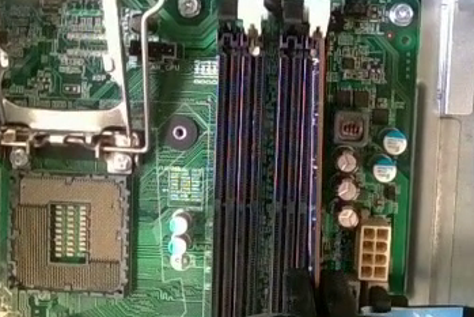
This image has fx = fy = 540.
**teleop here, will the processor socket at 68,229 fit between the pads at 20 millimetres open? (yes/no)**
No

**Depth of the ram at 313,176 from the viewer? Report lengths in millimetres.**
173 millimetres

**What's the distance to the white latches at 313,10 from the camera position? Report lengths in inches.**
6.6 inches

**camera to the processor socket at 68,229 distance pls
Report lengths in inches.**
7.4 inches

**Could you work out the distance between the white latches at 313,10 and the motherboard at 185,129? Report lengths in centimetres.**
6.0 centimetres

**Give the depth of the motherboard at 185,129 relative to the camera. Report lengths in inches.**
7.3 inches

